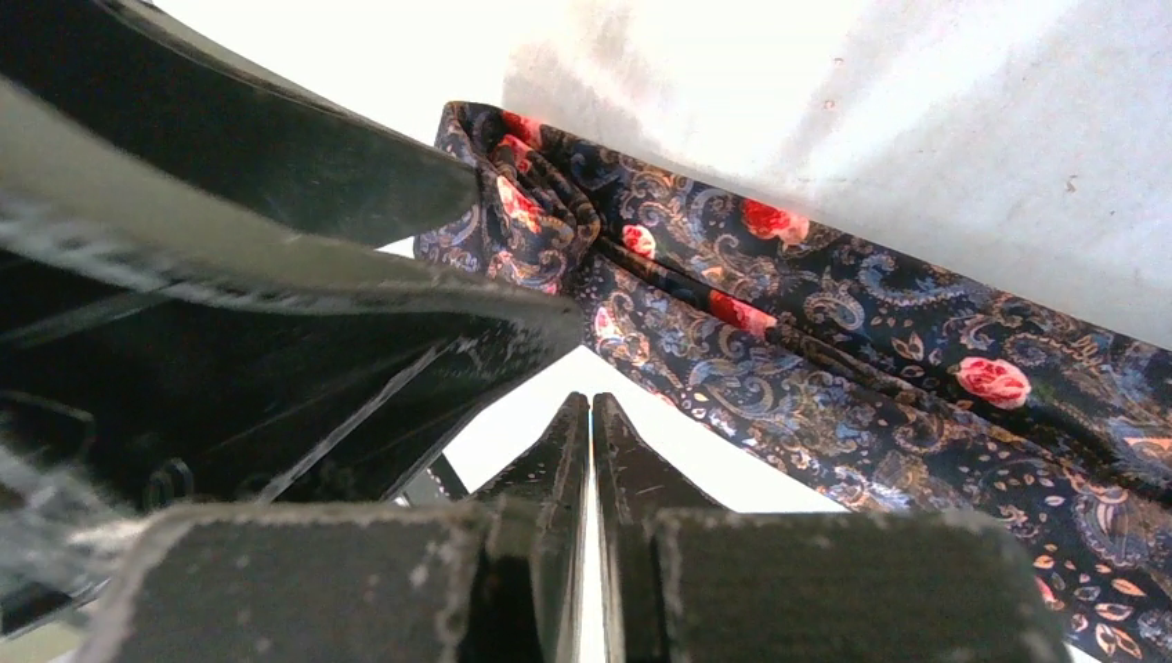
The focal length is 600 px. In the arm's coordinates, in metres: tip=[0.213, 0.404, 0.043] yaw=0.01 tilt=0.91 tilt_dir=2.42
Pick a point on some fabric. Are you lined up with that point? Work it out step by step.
Fabric: at (921, 392)
Going straight down, the gripper lands at: (588, 403)
Error right in the image ≈ 0.065 m
Error up in the image ≈ 0.013 m
Image right, in the arm's axes = (cos(yaw), sin(yaw)) = (cos(0.01), sin(0.01)) = (1.000, 0.010)
Image up, in the arm's axes = (-sin(yaw), cos(yaw)) = (-0.010, 1.000)
Move = error right * image right + error up * image up = 0.065 * (1.000, 0.010) + 0.013 * (-0.010, 1.000) = (0.065, 0.014) m
New position = tip + move = (0.213, 0.404) + (0.065, 0.014) = (0.278, 0.418) m
Length of the move = sqrt(0.065^2 + 0.014^2) = 0.066 m
Lined up (within 0.02 m)? 0.066 >= 0.02, so no
